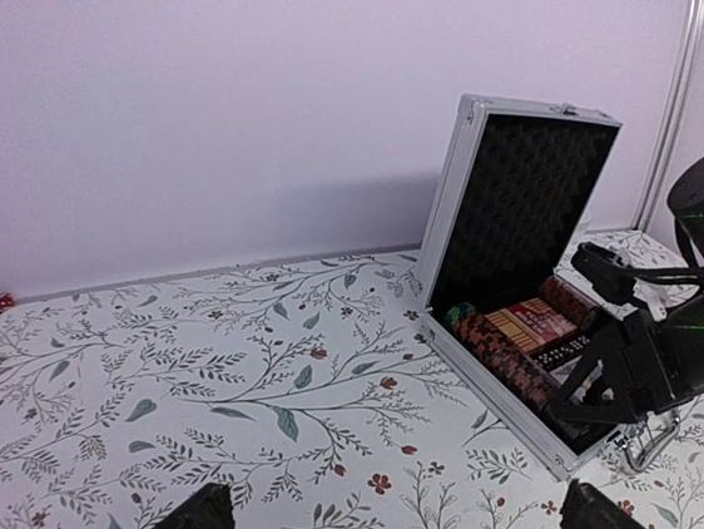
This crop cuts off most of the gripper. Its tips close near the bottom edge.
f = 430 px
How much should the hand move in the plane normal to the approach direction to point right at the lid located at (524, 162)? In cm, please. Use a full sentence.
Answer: It's 11.3 centimeters right and 4.0 centimeters up in the gripper's frame.
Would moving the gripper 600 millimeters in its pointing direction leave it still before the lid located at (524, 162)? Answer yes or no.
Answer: no
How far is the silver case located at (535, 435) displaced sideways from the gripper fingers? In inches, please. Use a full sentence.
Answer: To line the gripper up with the silver case located at (535, 435), it needs to move 4.3 inches right.
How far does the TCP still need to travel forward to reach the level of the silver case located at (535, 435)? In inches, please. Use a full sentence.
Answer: The forward offset of the silver case located at (535, 435) from the gripper's fingertips along the gripper's pointing direction is 7.0 inches.
